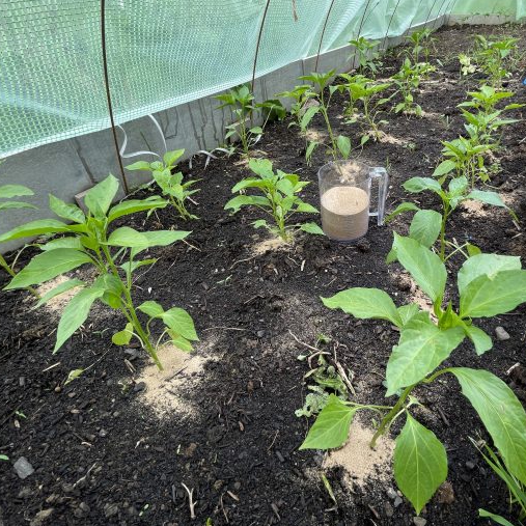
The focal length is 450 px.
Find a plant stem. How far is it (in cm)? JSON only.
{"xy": [132, 310], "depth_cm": 60.2}
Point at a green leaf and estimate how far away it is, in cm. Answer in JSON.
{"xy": [500, 419], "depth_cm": 39.5}
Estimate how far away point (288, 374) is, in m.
0.673
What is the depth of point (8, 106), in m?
0.768
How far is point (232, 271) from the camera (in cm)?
86.0
